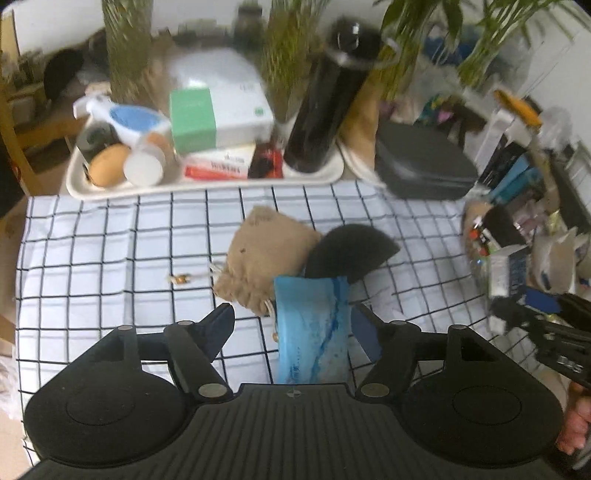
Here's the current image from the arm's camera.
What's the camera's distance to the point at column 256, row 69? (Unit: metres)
0.376 m
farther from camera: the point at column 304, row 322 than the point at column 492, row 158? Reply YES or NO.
NO
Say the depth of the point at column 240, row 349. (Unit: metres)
0.266 m
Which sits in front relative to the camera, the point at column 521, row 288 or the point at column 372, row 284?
the point at column 521, row 288
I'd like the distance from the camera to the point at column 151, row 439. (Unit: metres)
0.038 m
